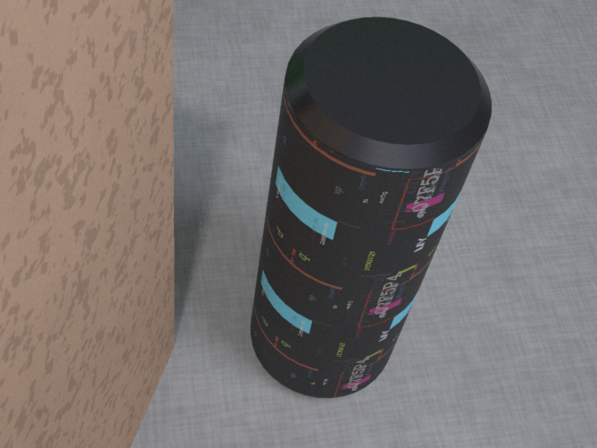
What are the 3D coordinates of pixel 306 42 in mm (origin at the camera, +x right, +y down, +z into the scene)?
(2, -47, 221)

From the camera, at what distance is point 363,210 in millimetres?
215

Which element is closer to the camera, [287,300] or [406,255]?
[406,255]

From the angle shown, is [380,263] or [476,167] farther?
[476,167]

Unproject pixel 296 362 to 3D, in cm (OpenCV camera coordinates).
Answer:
(-0.1, 4.6, 28.5)

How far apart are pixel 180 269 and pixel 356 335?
0.093m

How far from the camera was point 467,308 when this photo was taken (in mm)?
335

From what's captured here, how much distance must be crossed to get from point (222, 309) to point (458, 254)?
0.329 feet

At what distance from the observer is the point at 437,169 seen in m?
0.204

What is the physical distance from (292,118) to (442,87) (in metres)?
0.038

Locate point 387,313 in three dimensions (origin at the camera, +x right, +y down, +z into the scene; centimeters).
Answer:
(2.7, 2.7, 26.0)

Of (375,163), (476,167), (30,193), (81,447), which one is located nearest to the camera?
(30,193)

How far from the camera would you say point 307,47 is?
0.217m

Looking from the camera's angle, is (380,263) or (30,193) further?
(380,263)

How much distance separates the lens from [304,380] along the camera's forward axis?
29.3 centimetres

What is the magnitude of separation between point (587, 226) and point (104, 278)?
0.240 metres

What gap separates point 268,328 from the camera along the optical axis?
28.5 cm

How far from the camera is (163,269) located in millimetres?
256

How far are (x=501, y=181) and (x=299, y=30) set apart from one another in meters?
0.125

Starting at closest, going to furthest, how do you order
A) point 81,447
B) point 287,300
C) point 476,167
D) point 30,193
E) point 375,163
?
point 30,193 → point 375,163 → point 81,447 → point 287,300 → point 476,167

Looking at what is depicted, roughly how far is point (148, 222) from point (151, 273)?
0.081ft

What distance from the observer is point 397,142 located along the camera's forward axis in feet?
0.657

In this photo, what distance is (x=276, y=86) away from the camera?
1.300ft
